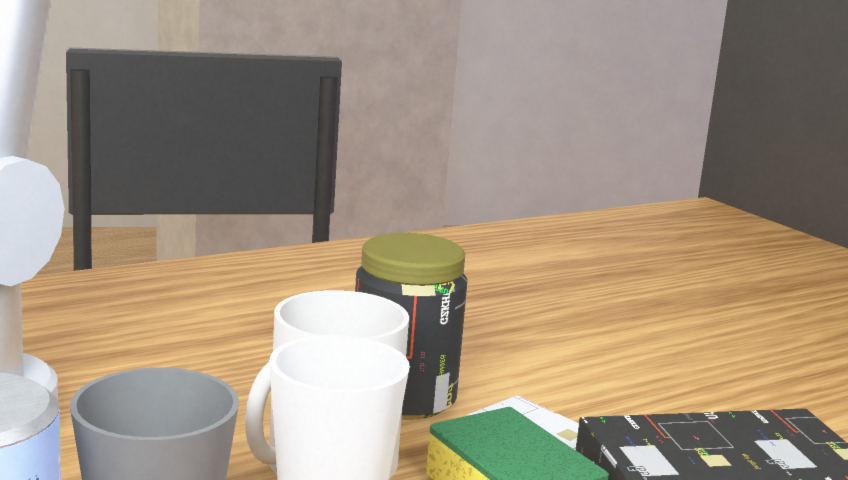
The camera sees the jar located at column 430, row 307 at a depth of 75 cm.
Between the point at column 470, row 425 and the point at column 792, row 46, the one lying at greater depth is the point at column 792, row 46.
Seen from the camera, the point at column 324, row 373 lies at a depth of 62 cm.
